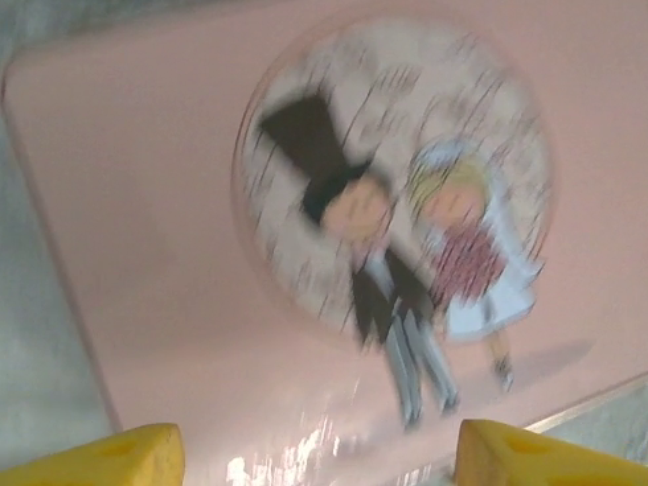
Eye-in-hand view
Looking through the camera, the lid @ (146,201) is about 0.164 meters away.
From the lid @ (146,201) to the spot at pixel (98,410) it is 0.129 meters.
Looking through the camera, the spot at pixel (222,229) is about 0.169 meters away.
